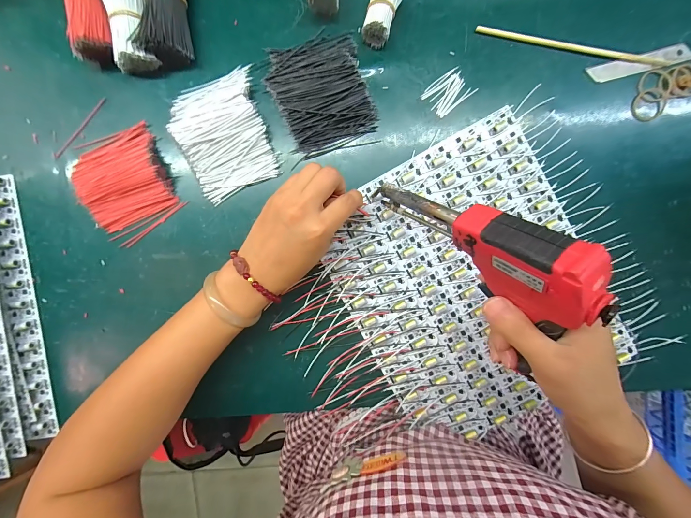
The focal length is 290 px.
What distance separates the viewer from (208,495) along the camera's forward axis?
1088 mm

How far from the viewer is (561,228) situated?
1.001ft

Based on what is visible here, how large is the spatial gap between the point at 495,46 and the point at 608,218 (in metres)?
0.21

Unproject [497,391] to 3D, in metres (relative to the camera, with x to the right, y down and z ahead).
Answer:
(0.161, 0.141, 0.312)

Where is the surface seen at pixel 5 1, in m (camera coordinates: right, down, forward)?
(-0.366, -0.277, 0.314)

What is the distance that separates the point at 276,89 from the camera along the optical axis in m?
0.29

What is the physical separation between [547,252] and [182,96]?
0.36 meters

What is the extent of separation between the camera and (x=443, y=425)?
30.6 cm

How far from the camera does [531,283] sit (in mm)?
172

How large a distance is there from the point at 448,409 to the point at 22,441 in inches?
18.02

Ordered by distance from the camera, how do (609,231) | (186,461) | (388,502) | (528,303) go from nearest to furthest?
(528,303) < (388,502) < (609,231) < (186,461)

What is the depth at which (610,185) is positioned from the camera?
0.30 m

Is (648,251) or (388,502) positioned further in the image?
(648,251)

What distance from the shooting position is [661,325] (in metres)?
0.30

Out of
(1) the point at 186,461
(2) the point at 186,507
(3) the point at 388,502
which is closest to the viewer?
(3) the point at 388,502

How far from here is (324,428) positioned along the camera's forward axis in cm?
43.6

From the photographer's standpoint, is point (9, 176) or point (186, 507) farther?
point (186, 507)

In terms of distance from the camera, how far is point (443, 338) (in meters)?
0.31

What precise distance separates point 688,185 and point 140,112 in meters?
0.57

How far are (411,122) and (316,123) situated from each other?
0.10m

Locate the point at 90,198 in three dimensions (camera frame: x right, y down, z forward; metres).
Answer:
(-0.264, -0.062, 0.302)

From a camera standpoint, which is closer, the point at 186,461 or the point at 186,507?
the point at 186,461

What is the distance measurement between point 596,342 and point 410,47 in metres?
0.31
